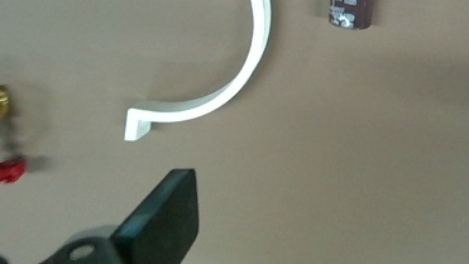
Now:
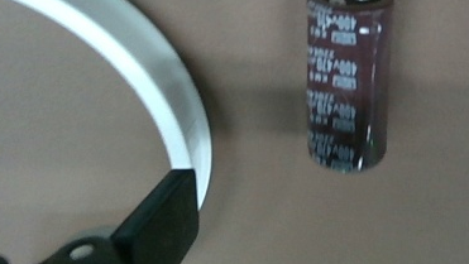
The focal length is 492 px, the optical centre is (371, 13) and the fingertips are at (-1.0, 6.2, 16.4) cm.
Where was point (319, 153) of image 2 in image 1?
[335, 18]
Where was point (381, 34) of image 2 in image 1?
out of view
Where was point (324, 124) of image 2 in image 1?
[339, 0]
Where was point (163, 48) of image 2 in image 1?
out of view
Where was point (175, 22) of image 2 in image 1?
out of view
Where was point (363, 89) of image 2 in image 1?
out of view
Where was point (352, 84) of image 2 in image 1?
out of view
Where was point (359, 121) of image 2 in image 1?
out of view
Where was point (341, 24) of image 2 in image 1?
out of view
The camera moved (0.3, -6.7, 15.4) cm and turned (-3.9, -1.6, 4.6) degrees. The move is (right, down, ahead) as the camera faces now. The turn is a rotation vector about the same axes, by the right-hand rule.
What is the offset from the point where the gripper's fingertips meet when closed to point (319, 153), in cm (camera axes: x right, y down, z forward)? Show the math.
Match in image 1: (335, 18)
Lens distortion: small
Without the rotation = (335, 18) rotated by (3.9, 1.6, -4.6) degrees = (348, -13)
Disparity in y = -13 - 153 = -166 px
Pixels from centre = -13 - 13 = -26 px
Depth = (focal length · move down - pixels from centre · move ahead) / disparity = (492 · (-6.7) - (-26) · 15.4) / (-166) = (-3296.4 - (-400.4)) / (-166) = -2896 / (-166) = 17.4 cm
Right of the camera = (x - centre x) · depth / focal length = (319 - 371) · 17.4 / 492 = -1.8 cm
Down from the camera = (y - centre y) · depth / focal length = (153 - 13) · 17.4 / 492 = 5.0 cm
From the fingertips = (right, down, depth) - fingertips = (-1.8, 5.0, 17.4) - (-1.0, 6.2, 16.4) = (-0.8, -1.2, 1.0) cm
Between the fingers? maybe
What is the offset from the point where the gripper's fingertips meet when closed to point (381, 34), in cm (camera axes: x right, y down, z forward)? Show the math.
Match in image 1: out of view, so can't triangulate
Depth by eye ≈ 16.2 cm
Right of the camera = (x - centre x) · depth / focal length = (381 - 371) · 16.2 / 492 = 0.3 cm
Down from the camera = (y - centre y) · depth / focal length = (34 - 13) · 16.2 / 492 = 0.7 cm
From the fingertips = (right, down, depth) - fingertips = (0.3, 0.7, 16.2) - (-1.0, 6.2, 16.4) = (1.3, -5.5, -0.2) cm
Between the fingers? no
